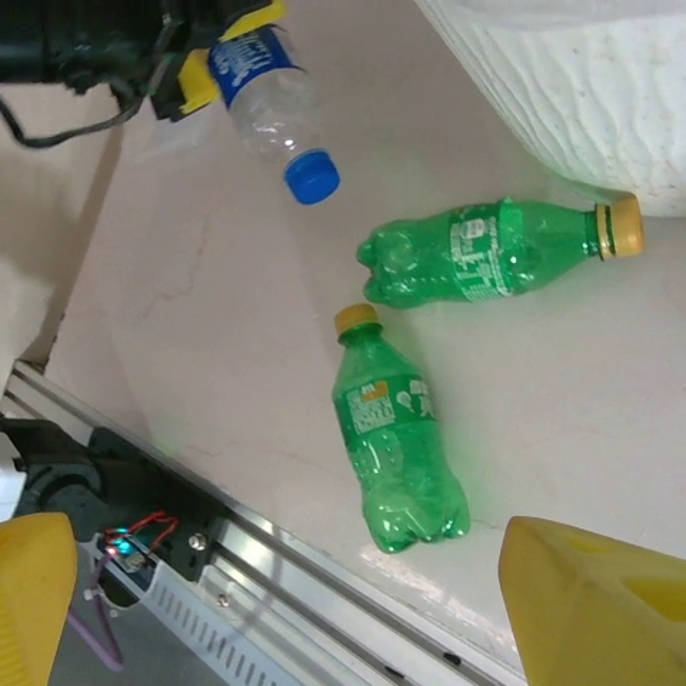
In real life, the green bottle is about 15.7 centimetres long.
